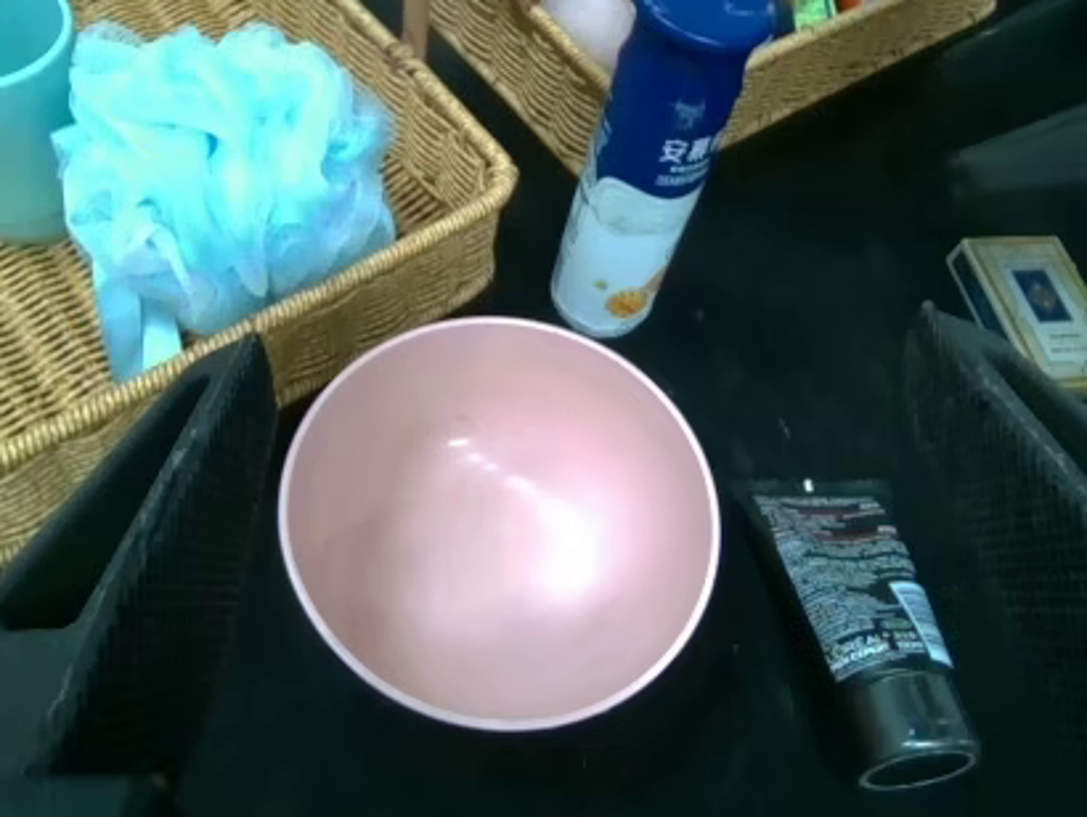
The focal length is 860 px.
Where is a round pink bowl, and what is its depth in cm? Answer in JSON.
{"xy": [497, 510], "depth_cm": 35.0}
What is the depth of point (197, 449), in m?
0.10
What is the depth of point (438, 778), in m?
0.30
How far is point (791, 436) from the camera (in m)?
0.40
